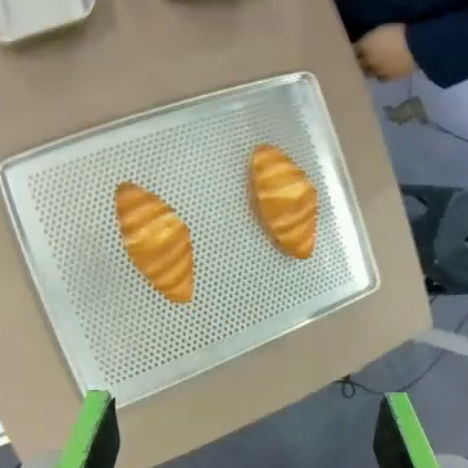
The bread at (155,234) length? Roughly is fine. Answer: 130 mm
how far away is the perforated metal tray at (130,342) from the bread at (155,234)
Roughly is fine. Answer: 135 mm
Set the gripper width for the bread at (155,234): how wide is it? Roughly is fine. Answer: 69 mm
